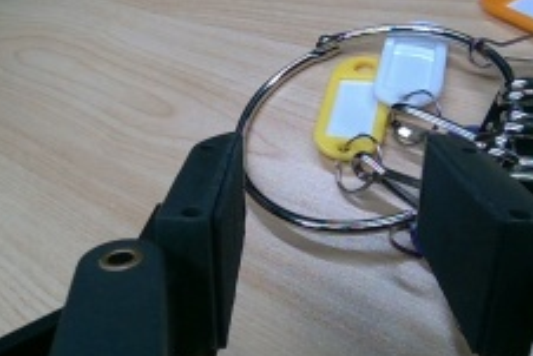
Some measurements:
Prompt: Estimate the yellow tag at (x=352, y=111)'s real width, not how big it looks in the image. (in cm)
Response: 2.2 cm

